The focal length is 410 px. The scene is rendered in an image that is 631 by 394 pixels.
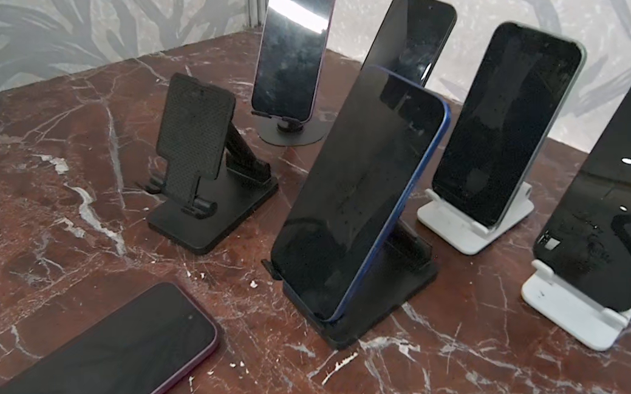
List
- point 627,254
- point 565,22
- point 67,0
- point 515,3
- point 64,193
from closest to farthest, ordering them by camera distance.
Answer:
point 627,254
point 64,193
point 565,22
point 515,3
point 67,0

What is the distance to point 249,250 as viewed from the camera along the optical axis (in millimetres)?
357

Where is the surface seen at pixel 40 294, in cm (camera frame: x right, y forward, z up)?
(-20.7, 31.4, -6.9)

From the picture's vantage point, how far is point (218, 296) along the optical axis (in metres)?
0.32

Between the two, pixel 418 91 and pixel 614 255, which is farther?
pixel 614 255

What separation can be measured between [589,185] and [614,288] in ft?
0.22

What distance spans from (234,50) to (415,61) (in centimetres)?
40.1

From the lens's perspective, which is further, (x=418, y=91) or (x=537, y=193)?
(x=537, y=193)

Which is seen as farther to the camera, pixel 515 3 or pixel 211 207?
pixel 515 3

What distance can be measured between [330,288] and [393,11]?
0.951 feet

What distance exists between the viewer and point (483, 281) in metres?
0.34

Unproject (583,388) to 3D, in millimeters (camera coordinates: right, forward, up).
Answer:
(179, 270, -119)

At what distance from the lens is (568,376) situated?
27.5 centimetres

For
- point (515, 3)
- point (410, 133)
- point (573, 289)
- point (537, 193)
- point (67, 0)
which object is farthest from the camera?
point (67, 0)

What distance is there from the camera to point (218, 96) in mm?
324

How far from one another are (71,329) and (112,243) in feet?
0.27

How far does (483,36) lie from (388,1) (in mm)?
170

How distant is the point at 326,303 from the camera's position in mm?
261

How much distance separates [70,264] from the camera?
1.106ft

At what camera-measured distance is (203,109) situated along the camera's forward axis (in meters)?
0.33

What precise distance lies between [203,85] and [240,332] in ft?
0.59

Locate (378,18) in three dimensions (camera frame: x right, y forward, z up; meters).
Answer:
(0.105, 0.690, 0.280)

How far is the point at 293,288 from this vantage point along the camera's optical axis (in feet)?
0.92
